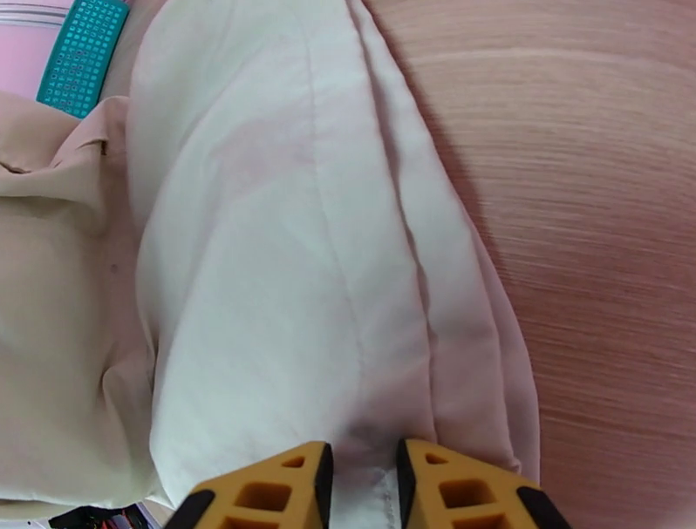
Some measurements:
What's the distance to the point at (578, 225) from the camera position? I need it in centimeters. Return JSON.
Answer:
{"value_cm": 7.2}
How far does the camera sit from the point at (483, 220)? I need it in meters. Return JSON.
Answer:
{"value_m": 0.086}
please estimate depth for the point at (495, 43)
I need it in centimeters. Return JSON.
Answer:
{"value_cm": 8.1}
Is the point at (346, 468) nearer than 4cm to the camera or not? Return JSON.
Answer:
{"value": false}
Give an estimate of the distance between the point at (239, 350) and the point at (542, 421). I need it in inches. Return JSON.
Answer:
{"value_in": 3.8}
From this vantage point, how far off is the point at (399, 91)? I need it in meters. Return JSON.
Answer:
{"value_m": 0.096}
